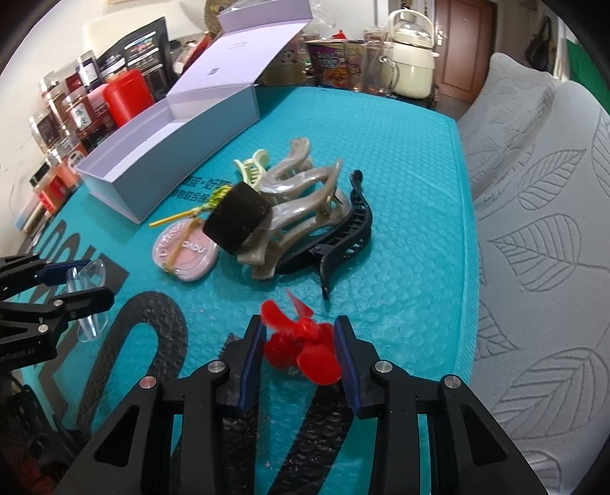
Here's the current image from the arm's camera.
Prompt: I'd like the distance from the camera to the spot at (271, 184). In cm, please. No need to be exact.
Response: 15 centimeters

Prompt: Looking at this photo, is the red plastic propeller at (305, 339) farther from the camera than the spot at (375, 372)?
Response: yes

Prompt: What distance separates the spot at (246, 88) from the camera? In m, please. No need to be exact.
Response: 0.24 meters

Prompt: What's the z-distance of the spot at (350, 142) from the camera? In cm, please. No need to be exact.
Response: 23 centimeters

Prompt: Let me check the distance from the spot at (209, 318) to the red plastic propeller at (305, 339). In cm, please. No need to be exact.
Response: 7 centimeters

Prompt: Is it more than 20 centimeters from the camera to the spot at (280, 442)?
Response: no

